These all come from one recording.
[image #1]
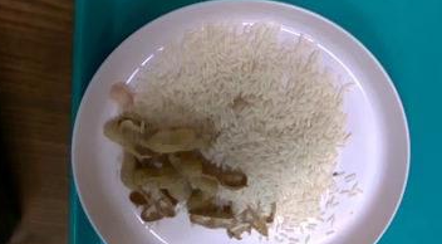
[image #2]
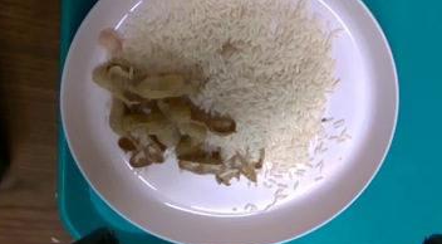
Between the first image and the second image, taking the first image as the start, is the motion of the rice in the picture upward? yes
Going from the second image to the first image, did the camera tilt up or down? up
